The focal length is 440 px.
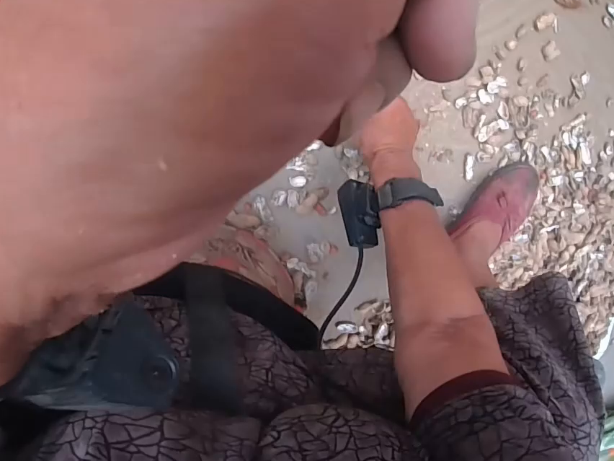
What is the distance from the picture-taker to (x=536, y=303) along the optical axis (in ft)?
1.33

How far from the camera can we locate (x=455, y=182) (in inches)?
23.38

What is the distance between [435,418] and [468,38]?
0.26 m

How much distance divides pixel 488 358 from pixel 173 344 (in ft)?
0.76

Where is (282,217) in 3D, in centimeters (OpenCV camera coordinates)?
(-3.2, -1.7, 58.2)

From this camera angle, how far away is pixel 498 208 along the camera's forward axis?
1.804 feet

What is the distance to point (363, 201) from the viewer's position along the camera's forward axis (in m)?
0.44

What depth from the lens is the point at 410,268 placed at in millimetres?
369

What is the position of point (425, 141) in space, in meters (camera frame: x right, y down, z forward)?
(0.159, -0.113, 0.566)

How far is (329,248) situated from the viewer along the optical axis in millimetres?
610

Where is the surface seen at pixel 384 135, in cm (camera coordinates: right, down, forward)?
(8.0, -9.5, 44.5)

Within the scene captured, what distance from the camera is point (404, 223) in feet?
1.30

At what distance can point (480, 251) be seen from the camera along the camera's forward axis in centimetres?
53.6

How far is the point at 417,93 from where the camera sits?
541 mm
